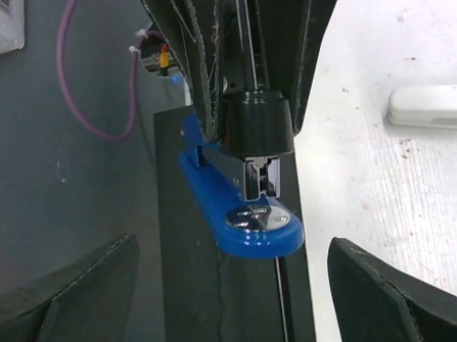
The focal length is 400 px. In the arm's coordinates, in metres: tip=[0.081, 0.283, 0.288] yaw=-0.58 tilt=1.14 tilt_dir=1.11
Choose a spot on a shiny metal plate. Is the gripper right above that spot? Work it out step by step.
Shiny metal plate: at (262, 221)
Going straight down, the gripper lands at: (238, 249)
Gap right in the image ≈ 0.008 m
Gap up in the image ≈ 0.011 m
Image right, in the arm's axes = (cos(yaw), sin(yaw)) = (cos(-0.58), sin(-0.58)) = (0.836, -0.548)
Image up, in the arm's axes = (-sin(yaw), cos(yaw)) = (0.548, 0.836)
Move = gap right * image right + gap up * image up = 0.008 * (0.836, -0.548) + 0.011 * (0.548, 0.836) = (0.013, 0.005) m
New position = tip + move = (0.081, 0.283) + (0.013, 0.005) = (0.094, 0.288) m
Length of the move = sqrt(0.013^2 + 0.005^2) = 0.014 m
Lined up (within 0.02 m)? 0.014 < 0.02, so yes
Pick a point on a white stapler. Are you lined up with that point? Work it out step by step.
White stapler: at (447, 104)
Going straight down, the gripper lands at: (238, 249)
Gap right in the image ≈ 0.142 m
Gap up in the image ≈ 0.160 m
Image right, in the arm's axes = (cos(yaw), sin(yaw)) = (cos(-0.58), sin(-0.58)) = (0.836, -0.548)
Image up, in the arm's axes = (-sin(yaw), cos(yaw)) = (0.548, 0.836)
Move = gap right * image right + gap up * image up = 0.142 * (0.836, -0.548) + 0.160 * (0.548, 0.836) = (0.206, 0.056) m
New position = tip + move = (0.081, 0.283) + (0.206, 0.056) = (0.287, 0.339) m
Length of the move = sqrt(0.206^2 + 0.056^2) = 0.213 m
Lined up (within 0.02 m)? 0.213 >= 0.02, so no
